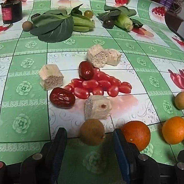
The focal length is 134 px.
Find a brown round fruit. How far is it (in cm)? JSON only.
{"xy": [92, 132], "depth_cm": 11.4}
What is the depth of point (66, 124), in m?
0.14
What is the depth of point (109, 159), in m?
0.12
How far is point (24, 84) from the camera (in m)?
0.15
